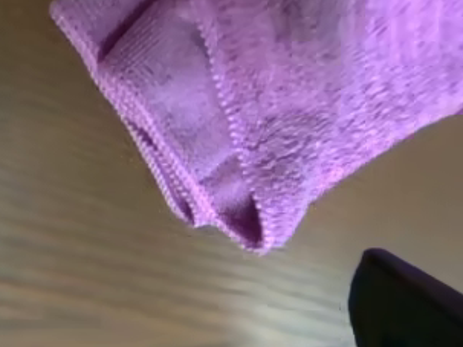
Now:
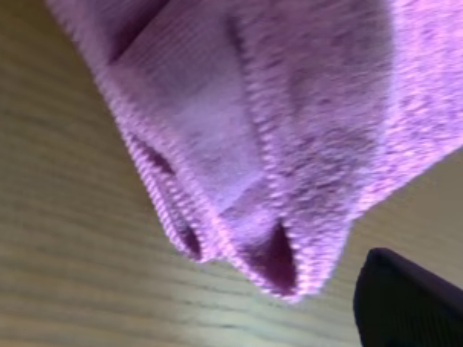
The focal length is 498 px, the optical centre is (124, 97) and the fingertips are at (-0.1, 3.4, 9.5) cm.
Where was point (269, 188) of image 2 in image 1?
[238, 160]
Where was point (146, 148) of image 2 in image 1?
[138, 129]
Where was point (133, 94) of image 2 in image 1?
[116, 85]
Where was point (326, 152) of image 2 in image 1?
[285, 129]
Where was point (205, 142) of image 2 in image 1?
[180, 123]
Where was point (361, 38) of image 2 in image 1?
[297, 36]
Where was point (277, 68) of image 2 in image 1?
[234, 61]
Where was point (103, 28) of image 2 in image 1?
[90, 36]
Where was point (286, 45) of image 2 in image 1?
[239, 43]
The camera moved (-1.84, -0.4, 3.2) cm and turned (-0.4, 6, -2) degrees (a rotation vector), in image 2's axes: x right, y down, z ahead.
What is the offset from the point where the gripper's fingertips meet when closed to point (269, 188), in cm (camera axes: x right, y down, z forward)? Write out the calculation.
Same point in image 1: (238, 160)
Lens distortion: small
Without the rotation = (238, 160) rotated by (0.4, -6, 2) degrees = (182, 158)
Disparity in x = 182 − 269 = -87 px
Pixels from centre = 182 − 124 = 58 px
Depth = (focal length × move right − pixels from centre × move ahead) / disparity = (498 × (-1.84) − 58 × 3.2) / (-87) = (-916.32 − 185.6) / (-87) = -1101.92 / (-87) = 12.7 cm
Right of the camera = (x − centre x) × depth / focal length = (269 − 124) × 12.7 / 498 = 3.7 cm
Down from the camera = (y − centre y) × depth / focal length = (188 − 97) × 12.7 / 498 = 2.3 cm
From the fingertips = (right, down, depth) − fingertips = (3.7, 2.3, 12.7) − (-0.1, 3.4, 9.5) = (3.8, -1.1, 3.2) cm
Between the fingers? no
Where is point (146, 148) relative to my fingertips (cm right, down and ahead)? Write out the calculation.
Same point in image 1: (138, 129)
Lens distortion: small
Without the rotation = (138, 129) rotated by (0.4, -6, 2) degrees = (85, 125)
Disparity in x = 85 − 146 = -61 px
Pixels from centre = 85 − 124 = -39 px
Depth = (focal length × move right − pixels from centre × move ahead) / disparity = (498 × (-1.84) − (-39) × 3.2) / (-61) = (-916.32 − (-124.8)) / (-61) = -791.52 / (-61) = 13.0 cm
Right of the camera = (x − centre x) × depth / focal length = (146 − 124) × 13.0 / 498 = 0.6 cm
Down from the camera = (y − centre y) × depth / focal length = (148 − 97) × 13.0 / 498 = 1.3 cm
From the fingertips = (right, down, depth) − fingertips = (0.6, 1.3, 13.0) − (-0.1, 3.4, 9.5) = (0.7, -2.1, 3.5) cm
Between the fingers? no
